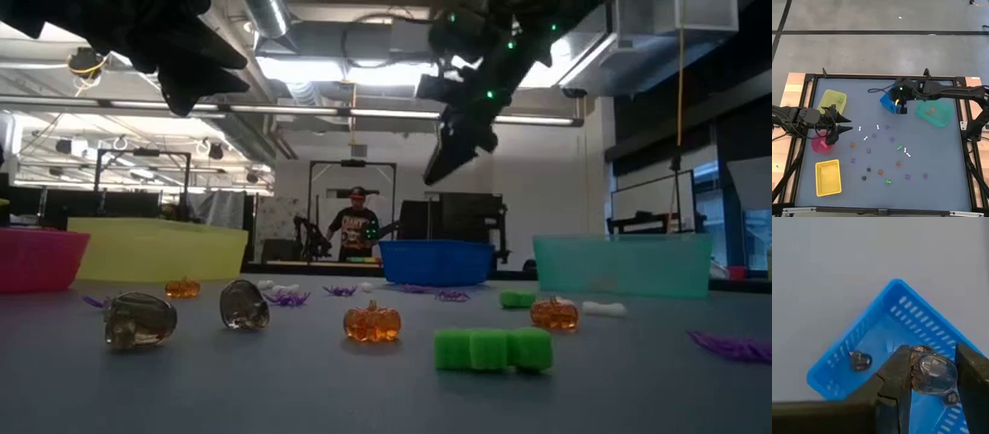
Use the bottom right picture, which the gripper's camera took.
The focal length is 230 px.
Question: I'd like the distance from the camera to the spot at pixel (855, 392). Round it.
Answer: 7 centimeters.

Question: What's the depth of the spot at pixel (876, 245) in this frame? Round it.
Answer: 26 centimeters.

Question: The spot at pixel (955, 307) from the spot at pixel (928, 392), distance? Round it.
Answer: 20 centimeters.

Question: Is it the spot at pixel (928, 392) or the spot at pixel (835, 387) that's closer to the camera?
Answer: The spot at pixel (928, 392).

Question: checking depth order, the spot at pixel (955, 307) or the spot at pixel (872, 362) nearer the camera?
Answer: The spot at pixel (872, 362).

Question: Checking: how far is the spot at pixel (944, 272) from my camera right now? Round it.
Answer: 28 centimeters.

